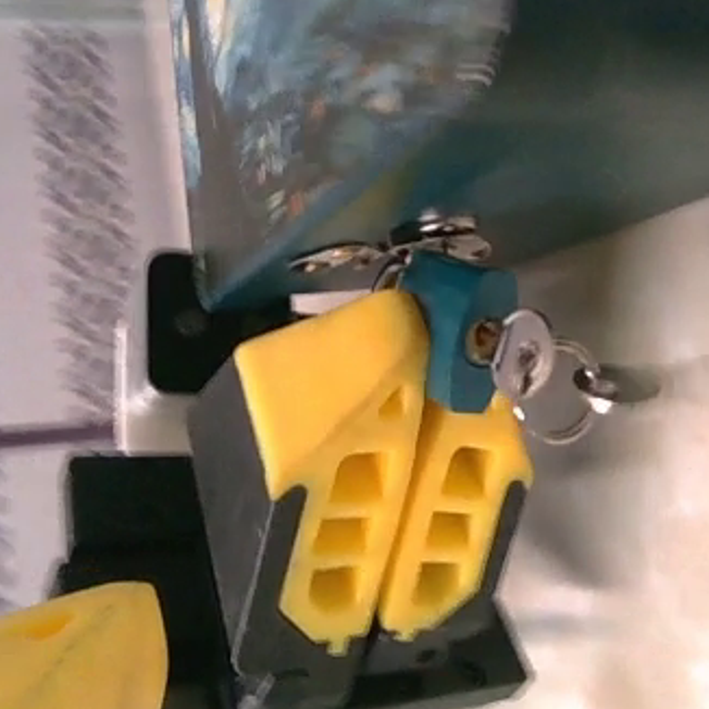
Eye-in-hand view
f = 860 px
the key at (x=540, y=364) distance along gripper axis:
6 centimetres
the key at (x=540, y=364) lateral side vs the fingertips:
right
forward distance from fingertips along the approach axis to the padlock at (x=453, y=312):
6 centimetres
